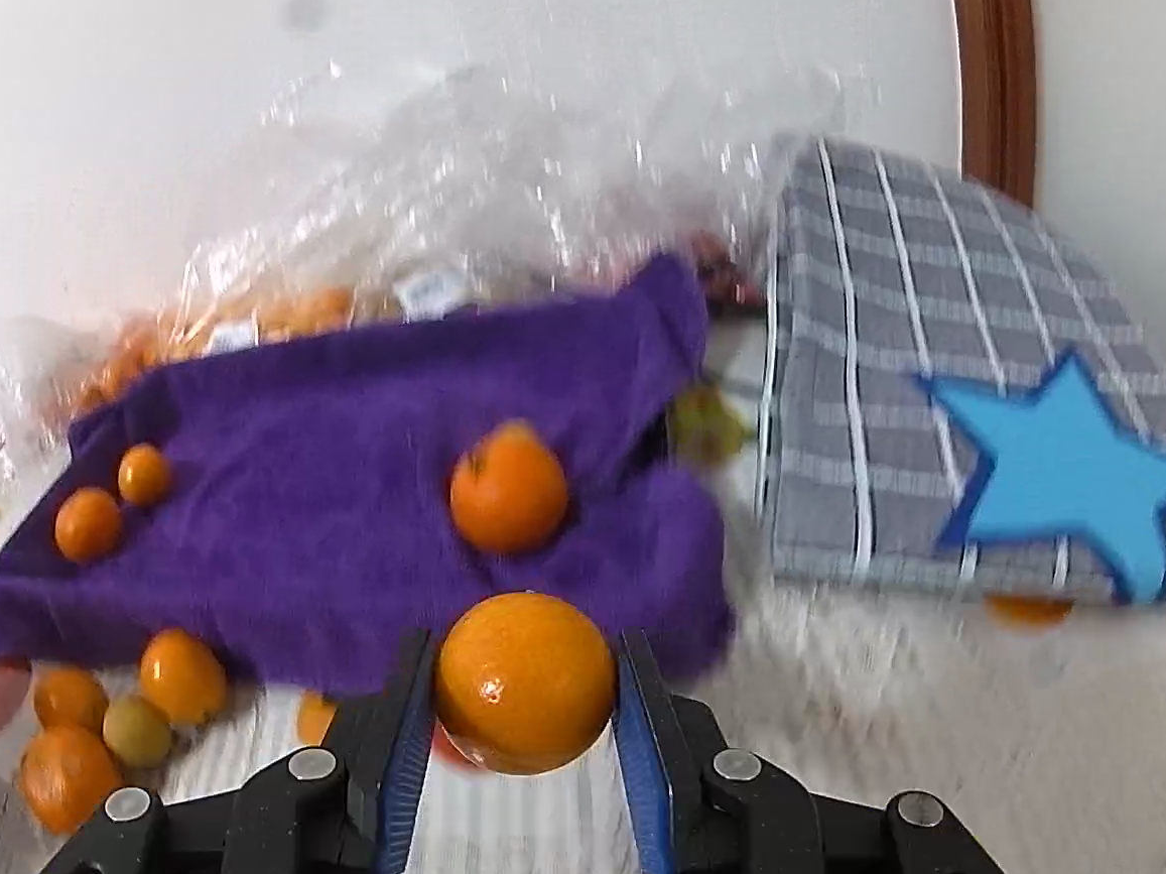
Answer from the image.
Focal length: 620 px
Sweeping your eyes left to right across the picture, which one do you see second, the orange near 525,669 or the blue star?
the blue star
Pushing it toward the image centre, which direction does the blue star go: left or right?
left
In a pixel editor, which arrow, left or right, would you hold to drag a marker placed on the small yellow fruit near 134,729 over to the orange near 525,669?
right
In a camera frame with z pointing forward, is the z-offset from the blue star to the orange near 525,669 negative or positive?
negative
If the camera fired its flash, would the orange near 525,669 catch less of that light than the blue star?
no
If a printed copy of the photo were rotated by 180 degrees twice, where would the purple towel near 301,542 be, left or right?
left
